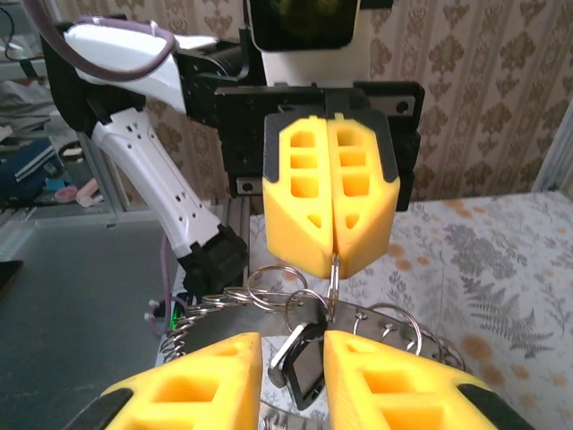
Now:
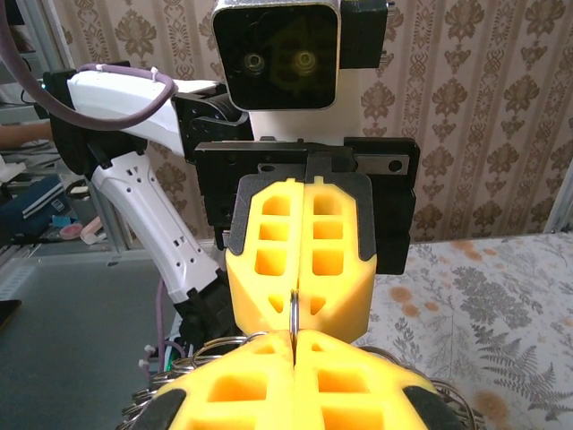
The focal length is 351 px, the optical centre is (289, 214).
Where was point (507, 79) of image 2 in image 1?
[504, 36]
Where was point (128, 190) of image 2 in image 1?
[129, 146]
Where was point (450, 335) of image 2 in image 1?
[441, 286]
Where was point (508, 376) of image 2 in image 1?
[492, 321]
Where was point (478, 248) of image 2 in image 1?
[468, 207]
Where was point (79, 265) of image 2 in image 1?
[77, 227]
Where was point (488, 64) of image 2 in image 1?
[486, 20]
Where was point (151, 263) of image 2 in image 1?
[150, 223]
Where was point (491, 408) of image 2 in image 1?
[476, 348]
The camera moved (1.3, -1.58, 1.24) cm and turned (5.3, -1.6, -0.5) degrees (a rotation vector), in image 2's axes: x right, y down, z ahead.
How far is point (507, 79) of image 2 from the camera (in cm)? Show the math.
Match in image 1: (504, 36)
Lens distortion: small
Without the rotation = (504, 36) rotated by (-5.3, 1.6, 0.5) degrees = (510, 74)
Parallax in y = 74 - 79 = -5 px, too small to triangulate
Estimated depth ≈ 65.7 cm
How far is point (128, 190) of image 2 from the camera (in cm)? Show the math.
Match in image 1: (129, 146)
Lens distortion: small
Without the rotation = (129, 146) rotated by (-5.3, 1.6, 0.5) degrees = (143, 178)
Parallax in x = 143 - 128 = 15 px
Pixels from centre = 143 - 289 = -146 px
Depth = (focal length × move right - pixels from centre × move ahead) / parallax = (351 × 1.3 - (-146) × 1.24) / 15 = (456.3 - (-181.04)) / 15 = 637.34 / 15 = 42.5 cm
